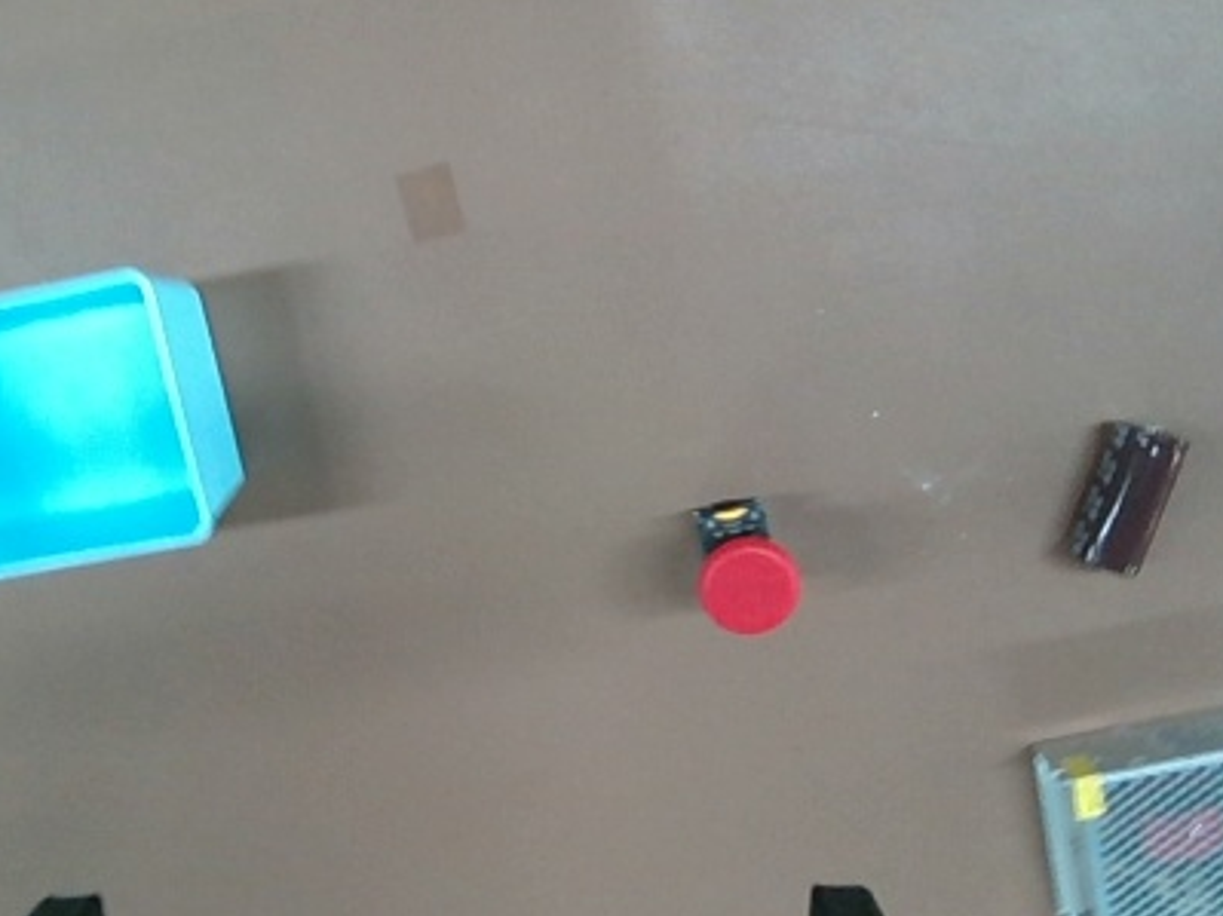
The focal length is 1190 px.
Any idea how wide the red button @ (x=752, y=580) is?
A) 24 millimetres
B) 66 millimetres
C) 14 millimetres
D) 39 millimetres
=> D
